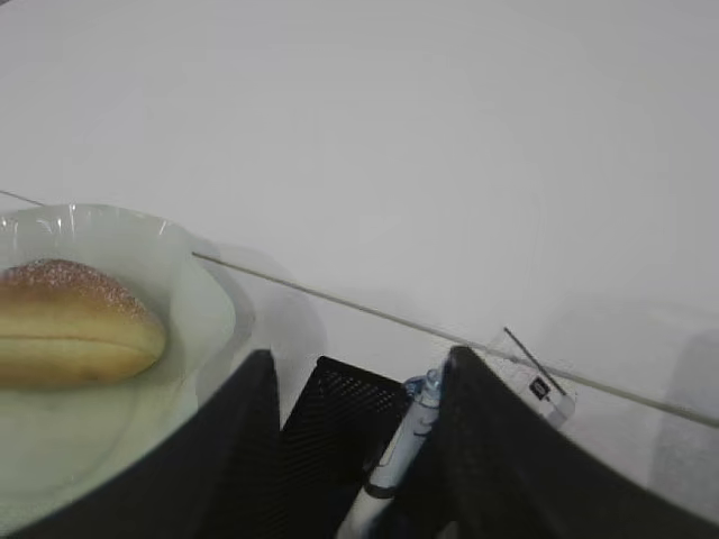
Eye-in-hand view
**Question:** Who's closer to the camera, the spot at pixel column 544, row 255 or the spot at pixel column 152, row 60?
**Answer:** spot at pixel column 544, row 255

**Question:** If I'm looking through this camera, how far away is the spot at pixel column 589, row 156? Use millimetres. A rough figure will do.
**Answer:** 417

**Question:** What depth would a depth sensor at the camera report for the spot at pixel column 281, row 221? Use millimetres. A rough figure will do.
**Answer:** 391

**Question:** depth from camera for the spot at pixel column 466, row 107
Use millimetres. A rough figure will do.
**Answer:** 470

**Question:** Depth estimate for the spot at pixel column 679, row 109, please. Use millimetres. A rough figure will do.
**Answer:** 448

